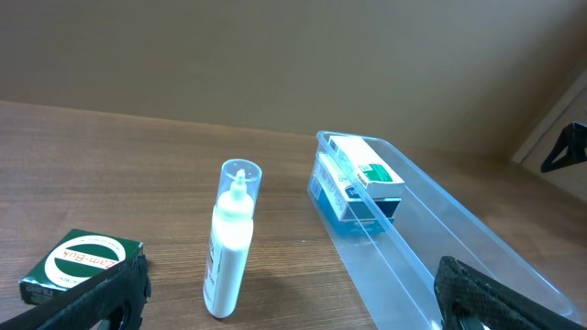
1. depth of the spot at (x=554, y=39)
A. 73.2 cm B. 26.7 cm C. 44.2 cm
A.
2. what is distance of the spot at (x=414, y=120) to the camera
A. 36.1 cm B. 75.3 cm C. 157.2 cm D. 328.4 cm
B.
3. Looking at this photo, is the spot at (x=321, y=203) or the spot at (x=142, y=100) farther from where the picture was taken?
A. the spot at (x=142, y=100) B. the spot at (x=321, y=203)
A.
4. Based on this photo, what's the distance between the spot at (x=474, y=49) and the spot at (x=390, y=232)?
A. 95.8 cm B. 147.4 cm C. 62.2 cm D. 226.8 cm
C.
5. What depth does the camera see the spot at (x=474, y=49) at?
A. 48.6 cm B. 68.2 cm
B.
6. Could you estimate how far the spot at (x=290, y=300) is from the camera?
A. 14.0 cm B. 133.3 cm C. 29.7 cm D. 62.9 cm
C.
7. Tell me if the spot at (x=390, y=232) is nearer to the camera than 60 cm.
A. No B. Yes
B.
